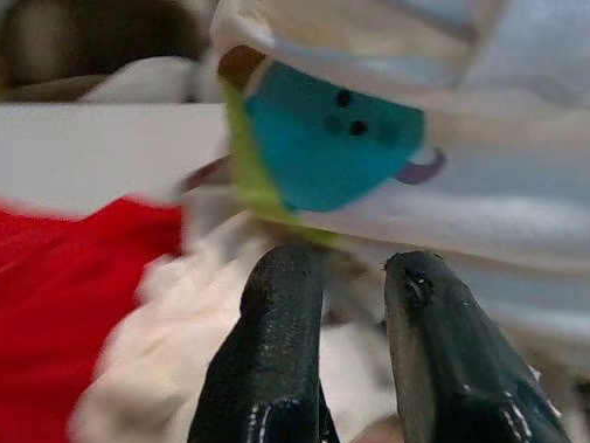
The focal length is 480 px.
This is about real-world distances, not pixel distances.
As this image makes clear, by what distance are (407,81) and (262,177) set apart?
8.1cm

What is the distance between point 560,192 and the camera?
15.4 centimetres

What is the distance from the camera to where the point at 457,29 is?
0.466 ft

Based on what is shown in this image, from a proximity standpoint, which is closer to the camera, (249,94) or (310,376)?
(310,376)

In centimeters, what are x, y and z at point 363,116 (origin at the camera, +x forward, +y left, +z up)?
(18.5, -2.7, 4.0)

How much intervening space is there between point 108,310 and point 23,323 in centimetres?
3.4

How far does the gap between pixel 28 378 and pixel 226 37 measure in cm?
15.9

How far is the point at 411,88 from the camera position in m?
0.157

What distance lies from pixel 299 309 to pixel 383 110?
0.125m

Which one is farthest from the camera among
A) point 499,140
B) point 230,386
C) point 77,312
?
point 77,312

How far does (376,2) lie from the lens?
153 mm

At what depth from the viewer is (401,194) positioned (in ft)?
0.587

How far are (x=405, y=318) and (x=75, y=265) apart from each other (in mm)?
211

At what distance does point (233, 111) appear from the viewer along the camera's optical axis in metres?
0.218

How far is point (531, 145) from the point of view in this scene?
0.154 m

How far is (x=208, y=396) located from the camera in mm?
62

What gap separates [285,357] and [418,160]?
12.9 centimetres

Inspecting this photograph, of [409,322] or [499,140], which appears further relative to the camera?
[499,140]

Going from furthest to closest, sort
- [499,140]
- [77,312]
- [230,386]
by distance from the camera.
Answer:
1. [77,312]
2. [499,140]
3. [230,386]

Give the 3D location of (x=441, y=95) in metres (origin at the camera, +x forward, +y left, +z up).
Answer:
(0.152, -0.047, 0.040)

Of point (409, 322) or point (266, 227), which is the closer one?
point (409, 322)

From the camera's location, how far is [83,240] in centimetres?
27.3

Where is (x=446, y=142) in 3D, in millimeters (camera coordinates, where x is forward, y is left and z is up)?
(169, -55, 28)
